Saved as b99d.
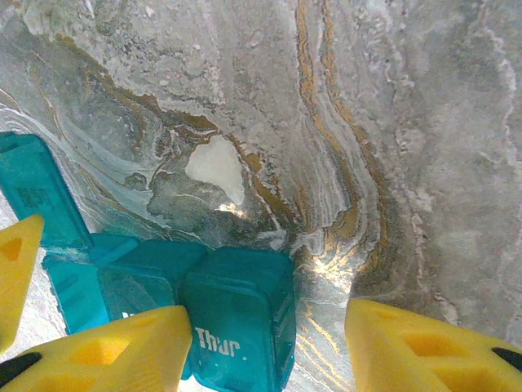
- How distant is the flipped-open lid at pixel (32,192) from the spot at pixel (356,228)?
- I get 10.0 centimeters.
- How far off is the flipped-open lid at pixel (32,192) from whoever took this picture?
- It's 10.0 centimeters away.
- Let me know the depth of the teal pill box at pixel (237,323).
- The camera is 8.6 centimeters from the teal pill box at pixel (237,323).
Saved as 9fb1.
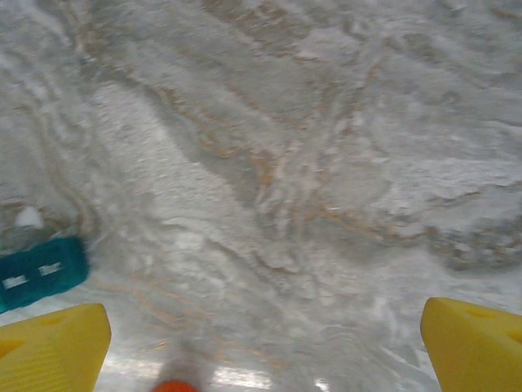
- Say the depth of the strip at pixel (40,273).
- The camera is 23.8 centimeters from the strip at pixel (40,273).
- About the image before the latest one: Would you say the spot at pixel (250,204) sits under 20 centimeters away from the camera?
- Yep.
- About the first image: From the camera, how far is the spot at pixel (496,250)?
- I'd say 7.6 centimeters.
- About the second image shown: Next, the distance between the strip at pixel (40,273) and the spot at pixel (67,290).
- Roughly 2.3 centimeters.
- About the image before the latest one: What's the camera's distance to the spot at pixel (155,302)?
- The camera is 9.2 centimeters from the spot at pixel (155,302).
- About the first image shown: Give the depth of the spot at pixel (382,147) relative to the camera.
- 7.8 centimeters or so.
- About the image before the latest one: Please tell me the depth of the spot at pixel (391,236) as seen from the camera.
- Around 8.5 centimeters.
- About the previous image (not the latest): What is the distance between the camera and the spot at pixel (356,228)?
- Estimated at 8.8 centimeters.
